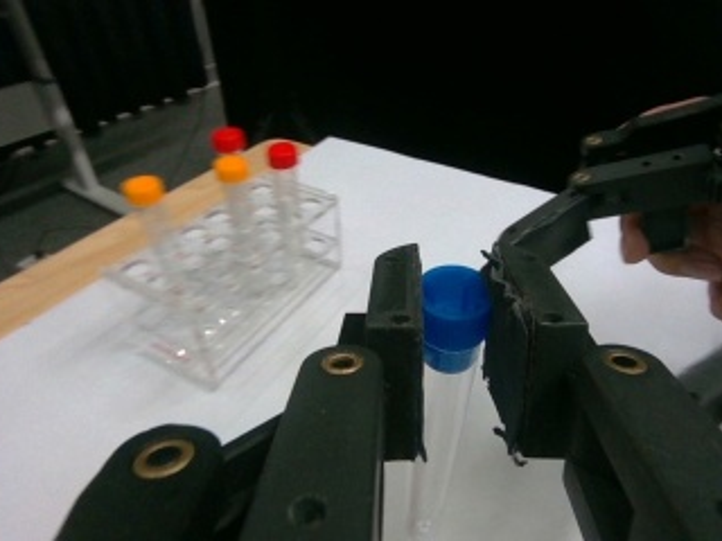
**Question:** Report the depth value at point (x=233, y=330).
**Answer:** Looks like 36.8 cm.

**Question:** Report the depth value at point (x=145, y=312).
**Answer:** Looks like 35.4 cm.

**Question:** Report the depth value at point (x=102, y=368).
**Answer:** Looks like 35.8 cm.

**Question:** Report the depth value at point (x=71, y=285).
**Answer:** Looks like 46.1 cm.

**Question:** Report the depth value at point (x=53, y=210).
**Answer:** Looks like 174.3 cm.

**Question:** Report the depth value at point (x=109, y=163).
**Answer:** Looks like 202.4 cm.

